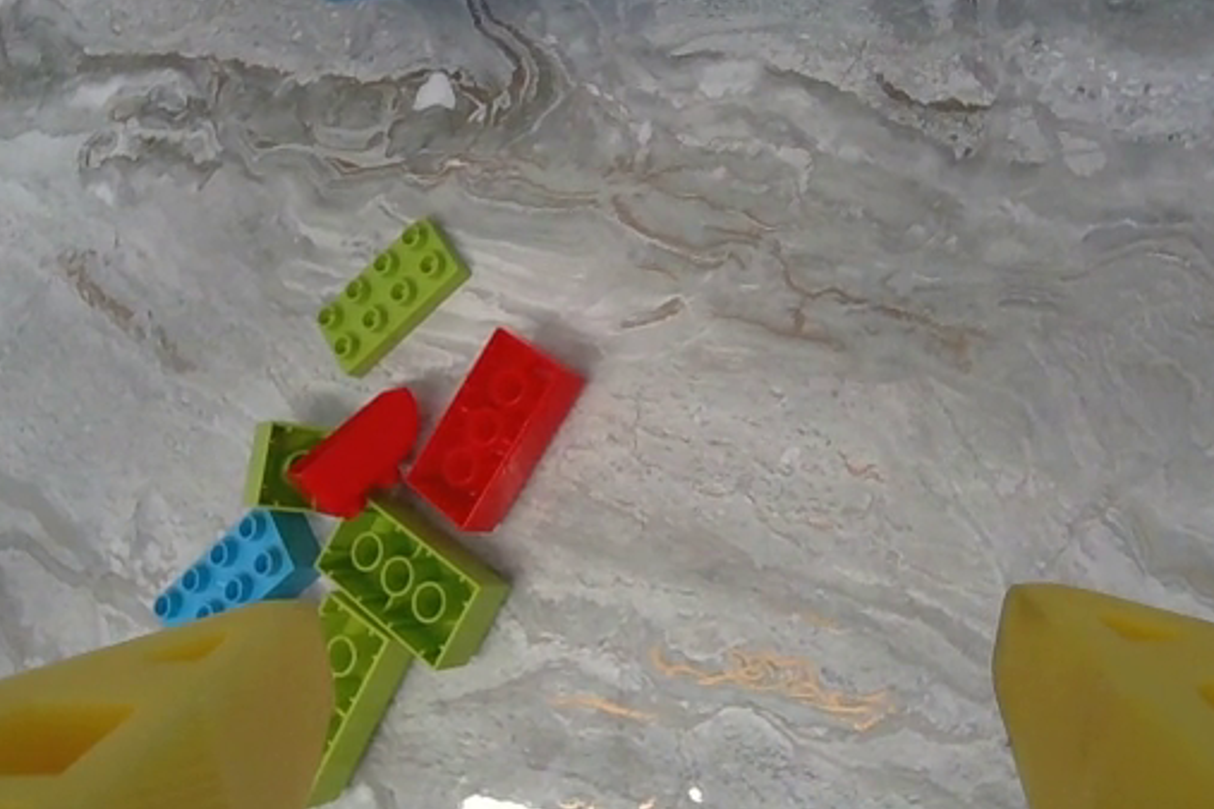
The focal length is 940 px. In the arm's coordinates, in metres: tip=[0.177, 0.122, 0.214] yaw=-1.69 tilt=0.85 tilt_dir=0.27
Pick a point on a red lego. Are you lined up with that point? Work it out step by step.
Red lego: at (516, 396)
Going straight down, the gripper lands at: (939, 609)
Offset right in the image: about -0.132 m
Offset up in the image: about 0.073 m
Image right, in the arm's axes = (cos(yaw), sin(yaw)) = (cos(-1.69), sin(-1.69)) = (-0.119, -0.993)
Image up, in the arm's axes = (-sin(yaw), cos(yaw)) = (0.993, -0.119)
Move = offset right * image right + offset up * image up = -0.132 * (-0.119, -0.993) + 0.073 * (0.993, -0.119) = (0.088, 0.122) m
Target = tip + move = (0.177, 0.122) + (0.088, 0.122) = (0.265, 0.244) m
Length of the move = sqrt(0.088^2 + 0.122^2) = 0.150 m
Lined up (within 0.02 m)? 0.150 >= 0.02, so no
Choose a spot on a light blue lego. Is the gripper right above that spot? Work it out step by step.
Light blue lego: at (259, 558)
Going straight down, the gripper lands at: (939, 609)
Offset right in the image: about -0.237 m
Offset up in the image: about 0.021 m
Image right, in the arm's axes = (cos(yaw), sin(yaw)) = (cos(-1.69), sin(-1.69)) = (-0.119, -0.993)
Image up, in the arm's axes = (-sin(yaw), cos(yaw)) = (0.993, -0.119)
Move = offset right * image right + offset up * image up = -0.237 * (-0.119, -0.993) + 0.021 * (0.993, -0.119) = (0.049, 0.233) m
Target = tip + move = (0.177, 0.122) + (0.049, 0.233) = (0.226, 0.355) m
Length of the move = sqrt(0.049^2 + 0.233^2) = 0.238 m
Lined up (within 0.02 m)? 0.238 >= 0.02, so no
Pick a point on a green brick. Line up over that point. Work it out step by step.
Green brick: at (420, 269)
Going straight down, the gripper lands at: (939, 609)
Offset right in the image: about -0.177 m
Offset up in the image: about 0.128 m
Image right, in the arm's axes = (cos(yaw), sin(yaw)) = (cos(-1.69), sin(-1.69)) = (-0.119, -0.993)
Image up, in the arm's axes = (-sin(yaw), cos(yaw)) = (0.993, -0.119)
Move = offset right * image right + offset up * image up = -0.177 * (-0.119, -0.993) + 0.128 * (0.993, -0.119) = (0.148, 0.161) m
Target = tip + move = (0.177, 0.122) + (0.148, 0.161) = (0.325, 0.283) m
Length of the move = sqrt(0.148^2 + 0.161^2) = 0.219 m
Already lined up (within 0.02 m)? 0.219 >= 0.02, so no
